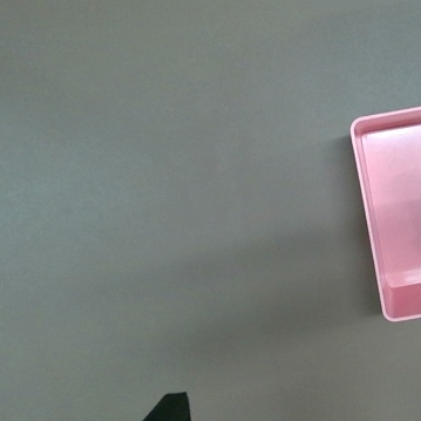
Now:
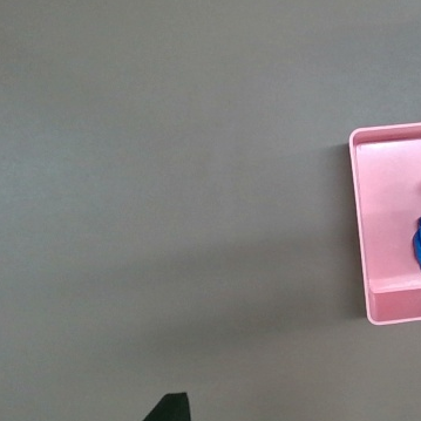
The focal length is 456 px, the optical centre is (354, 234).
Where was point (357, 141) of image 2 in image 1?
[360, 131]
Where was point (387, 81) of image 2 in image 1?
[389, 65]
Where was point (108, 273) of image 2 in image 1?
[123, 283]
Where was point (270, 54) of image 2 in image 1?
[265, 47]
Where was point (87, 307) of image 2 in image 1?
[105, 318]
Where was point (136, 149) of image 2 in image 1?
[140, 156]
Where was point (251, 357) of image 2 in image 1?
[270, 359]
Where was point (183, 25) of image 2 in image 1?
[175, 25]
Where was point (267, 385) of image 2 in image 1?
[289, 386]
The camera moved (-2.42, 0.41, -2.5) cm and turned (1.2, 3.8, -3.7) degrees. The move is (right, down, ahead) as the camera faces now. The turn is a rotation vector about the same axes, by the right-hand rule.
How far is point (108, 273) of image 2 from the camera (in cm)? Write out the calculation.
In image 1: (123, 283)
Lens distortion: small
With the camera's turn undone = (123, 283) rotated by (-1.2, -3.8, 3.7) degrees = (80, 278)
Disparity in x = 80 - 108 = -28 px
Pixels from centre = 80 - 354 = -274 px
Depth = (focal length * move right - pixels from centre * move ahead) / disparity = (456 * (-2.42) - (-274) * (-2.5)) / (-28) = (-1103.52 - 685) / (-28) = -1788.52 / (-28) = 63.9 cm
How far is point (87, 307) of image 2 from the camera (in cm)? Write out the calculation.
In image 1: (105, 318)
Lens distortion: small
With the camera's turn undone = (105, 318) rotated by (-1.2, -3.8, 3.7) degrees = (58, 314)
Disparity in x = 58 - 87 = -29 px
Pixels from centre = 58 - 354 = -296 px
Depth = (focal length * move right - pixels from centre * move ahead) / disparity = (456 * (-2.42) - (-296) * (-2.5)) / (-29) = (-1103.52 - 740) / (-29) = -1843.52 / (-29) = 63.6 cm
